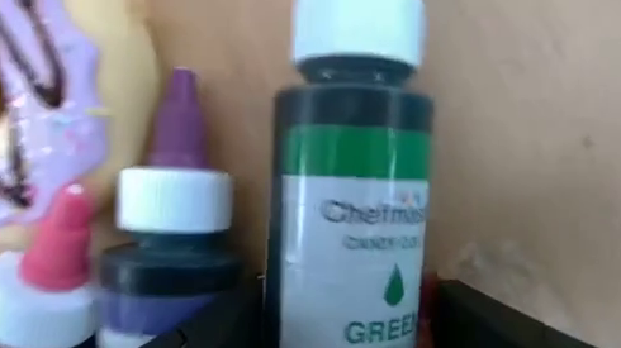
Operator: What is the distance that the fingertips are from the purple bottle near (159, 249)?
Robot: 5.0 centimeters from the fingertips.
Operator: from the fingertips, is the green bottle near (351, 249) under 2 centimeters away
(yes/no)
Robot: No.
